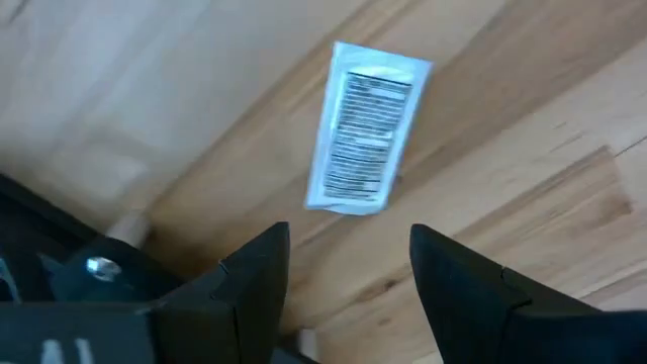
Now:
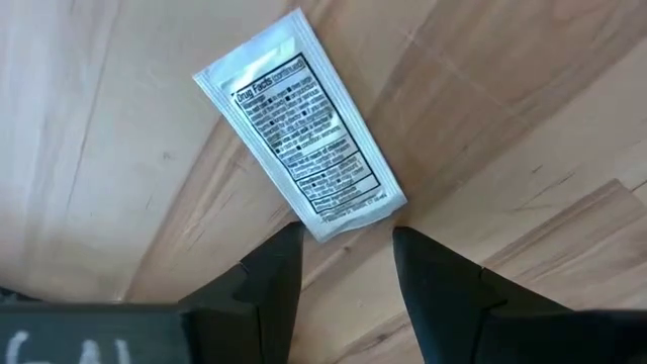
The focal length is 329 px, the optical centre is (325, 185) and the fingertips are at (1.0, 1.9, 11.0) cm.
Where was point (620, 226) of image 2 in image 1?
[598, 189]
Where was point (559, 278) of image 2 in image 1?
[545, 234]
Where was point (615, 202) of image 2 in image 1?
[601, 165]
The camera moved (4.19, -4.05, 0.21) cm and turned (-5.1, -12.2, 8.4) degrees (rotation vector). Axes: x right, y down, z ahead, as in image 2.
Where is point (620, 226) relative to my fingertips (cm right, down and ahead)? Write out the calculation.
Same point in image 1: (598, 189)
Lens distortion: small
With the camera's turn undone = (598, 189) rotated by (5.1, 12.2, -8.4) degrees = (742, 101)
Shift in y = 101 − 226 = -125 px
Pixels from centre = 101 − 185 = -84 px
Depth = (focal length × move down − pixels from centre × move ahead) ÷ shift = (329 × (-4.05) − (-84) × 0.21) ÷ (-125) = (-1332.45 − (-17.64)) ÷ (-125) = -1314.81 ÷ (-125) = 10.5 cm
Right of the camera = (x − centre x) × depth ÷ focal length = (620 − 325) × 10.5 ÷ 329 = 9.4 cm
Down from the camera = (y − centre y) × depth ÷ focal length = (226 − 185) × 10.5 ÷ 329 = 1.3 cm
Offset = (right, down, depth) − fingertips = (9.4, 1.3, 10.5) − (1.0, 1.9, 11.0) = (8.4, -0.6, -0.5) cm
Between the fingers? no
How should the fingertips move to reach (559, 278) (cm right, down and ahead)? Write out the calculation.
Same point in image 1: (545, 234)
Lens distortion: small
With the camera's turn undone = (545, 234) rotated by (5.1, 12.2, -8.4) degrees = (667, 167)
Shift in y = 167 − 278 = -111 px
Pixels from centre = 167 − 185 = -18 px
Depth = (focal length × move down − pixels from centre × move ahead) ÷ shift = (329 × (-4.05) − (-18) × 0.21) ÷ (-111) = (-1332.45 − (-3.78)) ÷ (-111) = -1328.67 ÷ (-111) = 12.0 cm
Right of the camera = (x − centre x) × depth ÷ focal length = (559 − 325) × 12.0 ÷ 329 = 8.5 cm
Down from the camera = (y − centre y) × depth ÷ focal length = (278 − 185) × 12.0 ÷ 329 = 3.4 cm
Offset = (right, down, depth) − fingertips = (8.5, 3.4, 12.0) − (1.0, 1.9, 11.0) = (7.5, 1.5, 1.0) cm
Between the fingers? no
